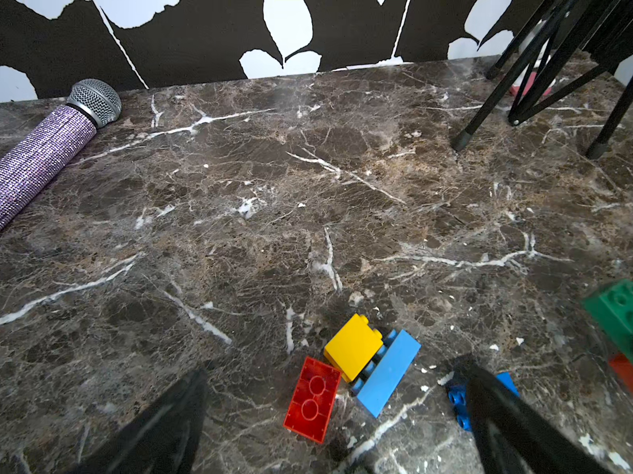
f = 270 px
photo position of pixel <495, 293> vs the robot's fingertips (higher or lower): higher
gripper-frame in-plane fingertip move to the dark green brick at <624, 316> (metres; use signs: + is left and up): (-0.216, -0.054)
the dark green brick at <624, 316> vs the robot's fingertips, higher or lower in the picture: higher
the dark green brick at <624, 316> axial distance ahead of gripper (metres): 0.085
